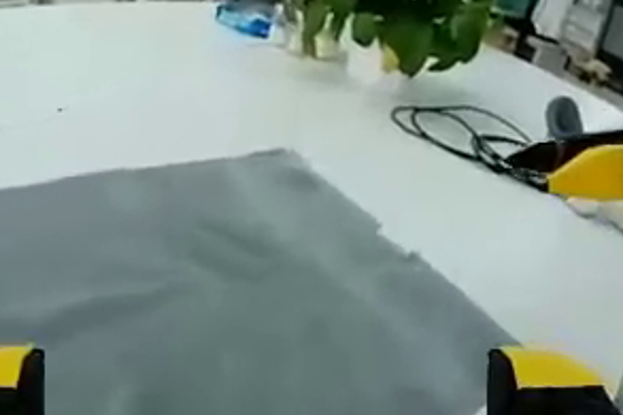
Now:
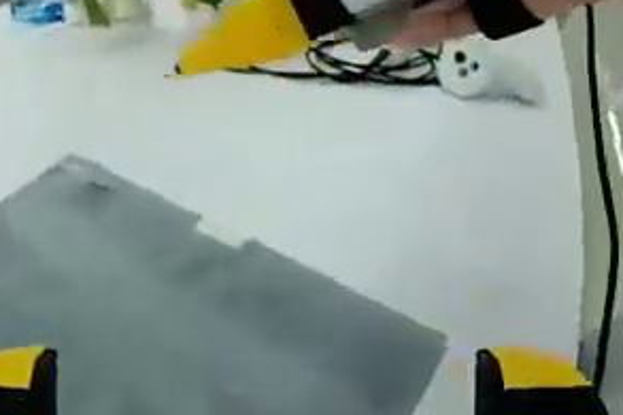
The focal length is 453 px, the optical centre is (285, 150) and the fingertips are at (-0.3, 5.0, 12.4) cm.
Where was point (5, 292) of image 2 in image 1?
[219, 224]
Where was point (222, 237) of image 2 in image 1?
[396, 244]
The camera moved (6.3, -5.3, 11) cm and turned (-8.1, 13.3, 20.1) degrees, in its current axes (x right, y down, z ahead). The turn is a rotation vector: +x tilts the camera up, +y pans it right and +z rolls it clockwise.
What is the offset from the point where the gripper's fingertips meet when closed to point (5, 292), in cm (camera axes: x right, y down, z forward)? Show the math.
Match in image 1: (219, 224)
Lens distortion: too large to triangulate
Depth by eye ≈ 25.0 cm
Right of the camera ≈ -18.8 cm
Down from the camera ≈ 9.5 cm
From the fingertips = (right, down, depth) - fingertips = (-18.8, 9.5, 25.0) - (-0.3, 5.0, 12.4) = (-18.5, 4.5, 12.6) cm
Between the fingers? no
